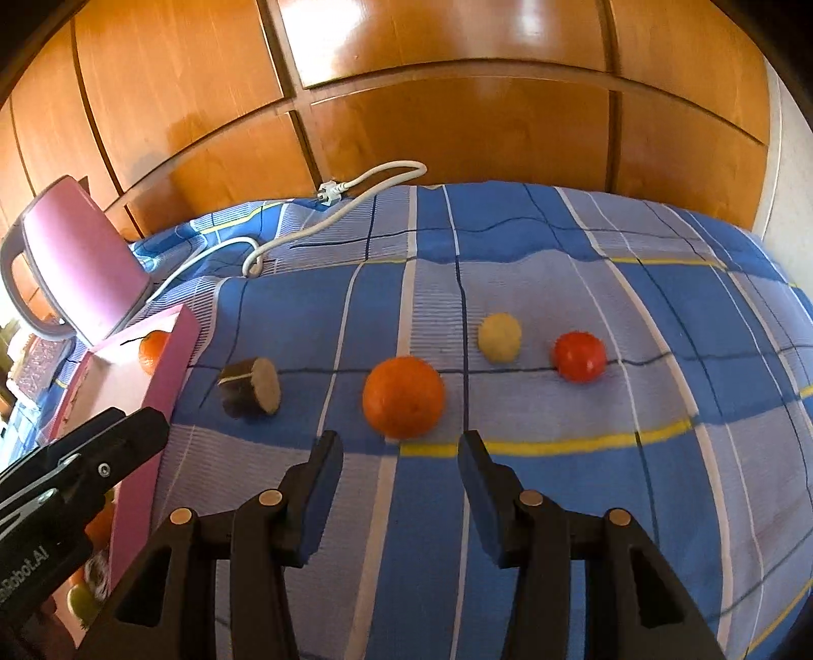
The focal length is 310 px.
[INFO] object width the small yellow fruit @ column 501, row 331: 0.9 inches
[INFO] width (the orange @ column 405, row 395): 1.4 inches
[INFO] 3D distance between the red tomato @ column 580, row 356 and the small yellow fruit @ column 501, row 331: 1.8 inches
